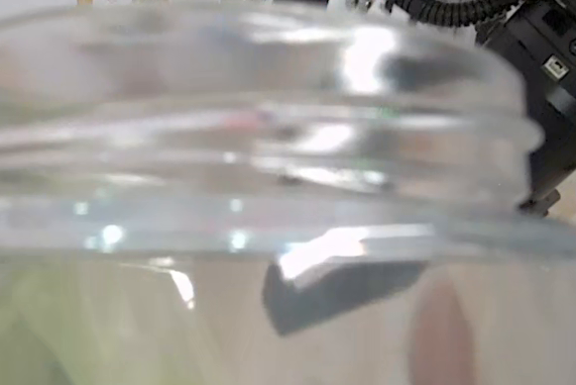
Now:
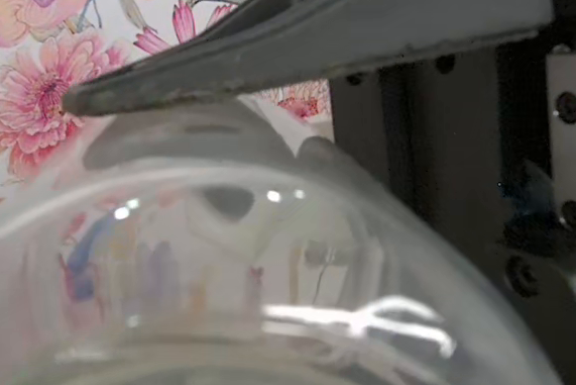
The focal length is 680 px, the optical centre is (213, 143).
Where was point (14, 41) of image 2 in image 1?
out of view
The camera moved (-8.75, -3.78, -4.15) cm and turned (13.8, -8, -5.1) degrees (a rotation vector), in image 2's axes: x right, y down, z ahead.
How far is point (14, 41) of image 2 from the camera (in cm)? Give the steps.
Match in image 1: out of view, so can't triangulate
Depth ≈ 49.0 cm
